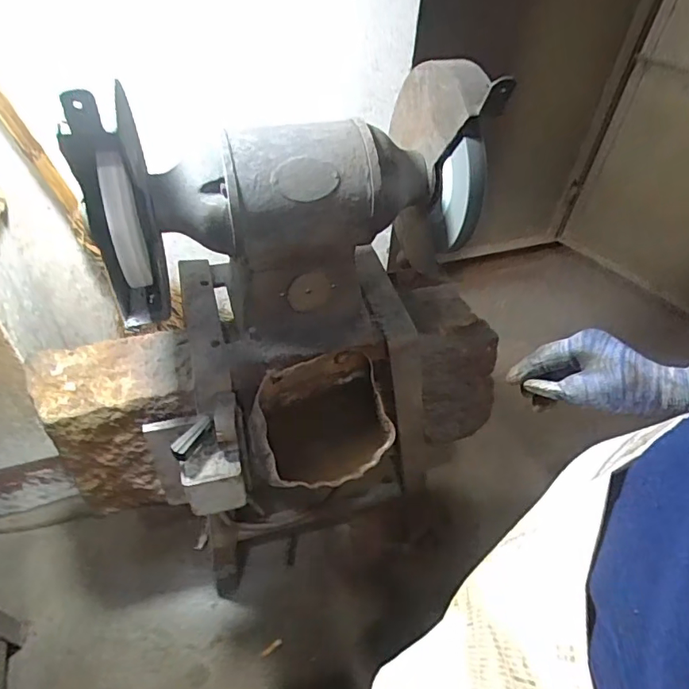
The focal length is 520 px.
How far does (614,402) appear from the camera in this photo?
1.405 ft

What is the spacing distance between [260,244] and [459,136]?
0.895 feet

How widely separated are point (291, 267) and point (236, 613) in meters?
0.893

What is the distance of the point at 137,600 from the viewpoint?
1.211 meters

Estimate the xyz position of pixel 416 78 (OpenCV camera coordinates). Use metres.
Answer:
(0.094, -0.348, 0.674)

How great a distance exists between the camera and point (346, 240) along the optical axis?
0.677m

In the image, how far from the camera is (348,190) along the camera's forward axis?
617 millimetres

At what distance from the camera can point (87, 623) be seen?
3.838 feet

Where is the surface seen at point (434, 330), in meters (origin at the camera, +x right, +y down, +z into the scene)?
(0.167, -0.026, 0.953)

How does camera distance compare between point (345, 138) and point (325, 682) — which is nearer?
point (345, 138)

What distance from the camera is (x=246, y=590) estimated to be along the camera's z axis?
1219mm

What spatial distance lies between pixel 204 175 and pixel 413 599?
3.577 feet

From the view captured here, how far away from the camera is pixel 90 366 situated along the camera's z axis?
2.819ft

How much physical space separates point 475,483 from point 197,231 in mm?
1053

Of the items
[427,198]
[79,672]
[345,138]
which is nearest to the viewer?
[345,138]

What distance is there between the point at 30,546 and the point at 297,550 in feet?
2.163

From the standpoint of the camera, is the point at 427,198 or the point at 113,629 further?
the point at 113,629

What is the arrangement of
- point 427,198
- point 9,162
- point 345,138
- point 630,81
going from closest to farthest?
point 345,138, point 427,198, point 9,162, point 630,81

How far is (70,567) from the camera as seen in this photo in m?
1.243

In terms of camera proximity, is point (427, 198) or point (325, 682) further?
point (325, 682)

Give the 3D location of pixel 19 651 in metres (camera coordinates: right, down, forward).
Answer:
(-0.691, 0.652, 1.097)

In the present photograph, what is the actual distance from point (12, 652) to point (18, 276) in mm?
791

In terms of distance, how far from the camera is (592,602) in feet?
0.845
